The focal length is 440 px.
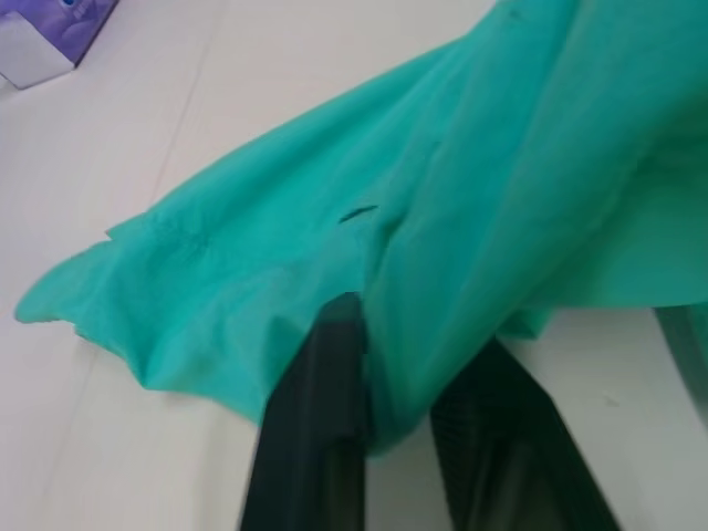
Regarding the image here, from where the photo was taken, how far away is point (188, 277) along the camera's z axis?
18.0 cm

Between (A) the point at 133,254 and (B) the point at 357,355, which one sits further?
(A) the point at 133,254

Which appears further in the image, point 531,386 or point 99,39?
point 99,39

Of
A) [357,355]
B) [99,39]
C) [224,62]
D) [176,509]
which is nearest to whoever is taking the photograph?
[357,355]

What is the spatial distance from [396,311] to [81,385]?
0.17m

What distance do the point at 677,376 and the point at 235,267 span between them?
0.15 metres

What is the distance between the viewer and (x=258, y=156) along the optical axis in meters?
0.18

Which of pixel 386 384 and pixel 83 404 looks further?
pixel 83 404

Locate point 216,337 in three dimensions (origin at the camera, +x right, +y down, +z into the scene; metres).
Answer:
(-0.048, 0.025, 0.153)

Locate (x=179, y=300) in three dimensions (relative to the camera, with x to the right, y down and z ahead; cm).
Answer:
(-7.0, 1.4, 17.7)

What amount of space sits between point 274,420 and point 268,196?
0.14 meters

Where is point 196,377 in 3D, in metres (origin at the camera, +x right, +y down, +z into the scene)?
(-0.055, 0.039, 0.153)

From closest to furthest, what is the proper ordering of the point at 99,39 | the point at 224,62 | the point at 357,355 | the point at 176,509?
the point at 357,355 → the point at 176,509 → the point at 224,62 → the point at 99,39

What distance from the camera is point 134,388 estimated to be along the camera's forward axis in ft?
0.56

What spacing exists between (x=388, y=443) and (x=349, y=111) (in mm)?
147

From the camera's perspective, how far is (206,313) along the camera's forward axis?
16.2cm

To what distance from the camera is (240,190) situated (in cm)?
18.4

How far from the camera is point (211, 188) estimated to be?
0.18 meters

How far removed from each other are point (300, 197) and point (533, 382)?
5.24 inches

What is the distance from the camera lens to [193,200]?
183 mm

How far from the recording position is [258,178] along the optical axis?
0.604 feet

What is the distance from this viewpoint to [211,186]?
18.4 centimetres
